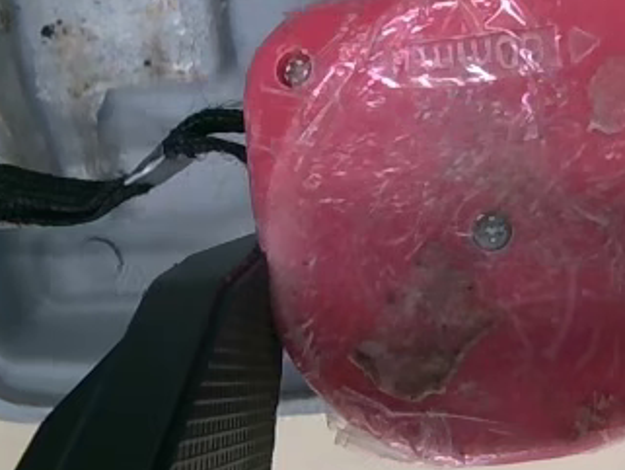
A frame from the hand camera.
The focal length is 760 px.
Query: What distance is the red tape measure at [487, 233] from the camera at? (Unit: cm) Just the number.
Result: 8.6
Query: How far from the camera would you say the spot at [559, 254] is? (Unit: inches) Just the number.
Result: 3.3
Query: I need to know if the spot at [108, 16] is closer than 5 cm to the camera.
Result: No
